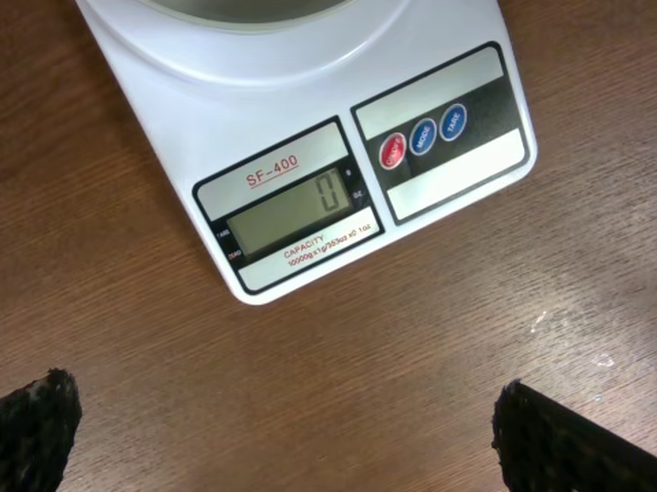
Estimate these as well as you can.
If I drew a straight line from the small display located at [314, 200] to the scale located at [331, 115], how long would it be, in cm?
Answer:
Straight line: 3.6 centimetres.
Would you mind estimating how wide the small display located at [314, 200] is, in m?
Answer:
Something like 0.018 metres.
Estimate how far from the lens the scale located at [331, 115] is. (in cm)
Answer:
18.1 centimetres or so.
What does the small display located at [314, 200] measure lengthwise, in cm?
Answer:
around 5.0 centimetres
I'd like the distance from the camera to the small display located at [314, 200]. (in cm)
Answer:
I'd estimate 19.0 centimetres.
